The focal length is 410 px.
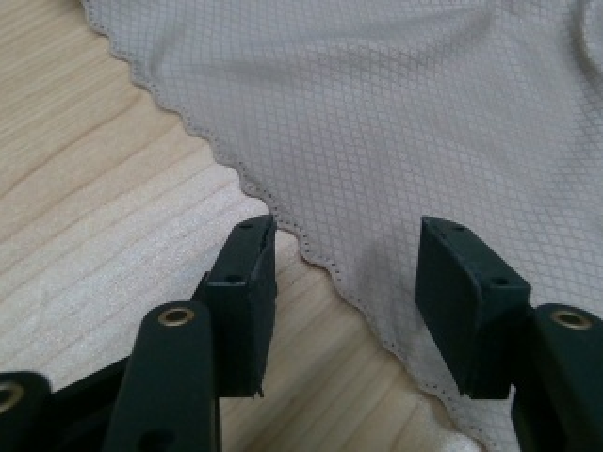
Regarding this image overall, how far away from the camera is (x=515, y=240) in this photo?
0.389 ft

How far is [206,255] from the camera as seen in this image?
114mm

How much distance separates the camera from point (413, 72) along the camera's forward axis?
139mm

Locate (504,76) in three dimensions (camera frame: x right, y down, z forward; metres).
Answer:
(0.070, -0.052, 0.140)

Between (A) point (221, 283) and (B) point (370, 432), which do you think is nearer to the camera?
(A) point (221, 283)

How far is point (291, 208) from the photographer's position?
0.120 meters

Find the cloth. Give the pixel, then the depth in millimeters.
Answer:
(436, 132), 131 millimeters

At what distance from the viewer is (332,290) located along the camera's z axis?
11.2 cm

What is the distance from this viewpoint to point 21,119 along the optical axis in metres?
0.128

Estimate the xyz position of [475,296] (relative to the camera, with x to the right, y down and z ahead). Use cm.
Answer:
(2.9, 1.2, 6.8)

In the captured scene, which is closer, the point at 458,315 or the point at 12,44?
the point at 458,315

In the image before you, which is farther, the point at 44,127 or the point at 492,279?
the point at 44,127

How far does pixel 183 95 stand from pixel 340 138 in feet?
0.173

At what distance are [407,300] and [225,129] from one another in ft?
0.248

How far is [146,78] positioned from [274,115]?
0.045m

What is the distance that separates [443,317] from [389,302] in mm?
31

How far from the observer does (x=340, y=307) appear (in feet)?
0.360

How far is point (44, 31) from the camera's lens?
141mm
